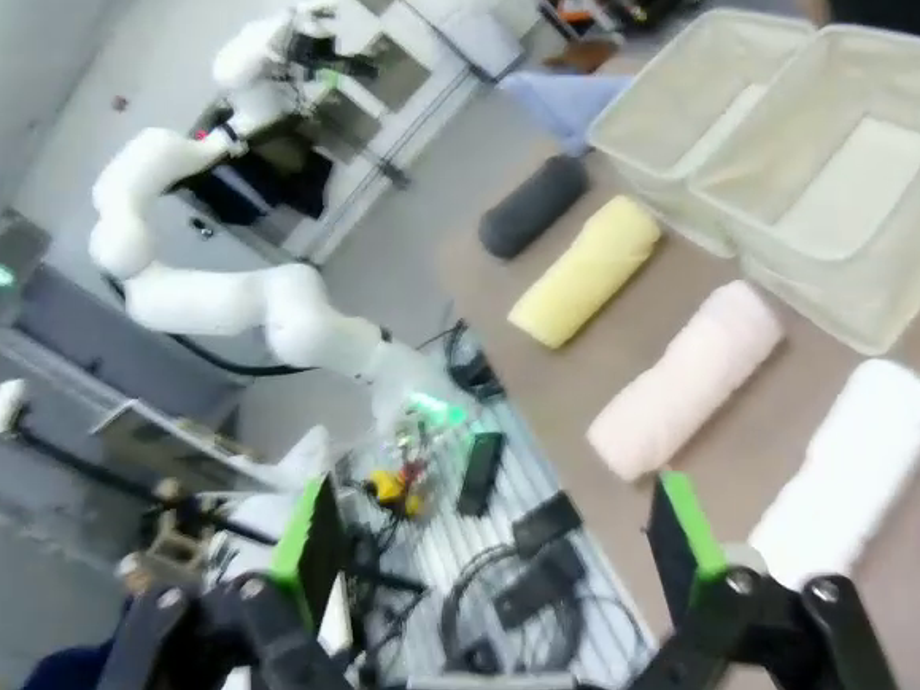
For my lab report, what is the width of the dark grey roll @ (507, 229) in cm? 7.7cm
Grasp planning: width of the yellow roll @ (617, 237) in cm? 8.1cm
How long does the yellow roll @ (617, 237) measure from end to end in cm? 21.6cm
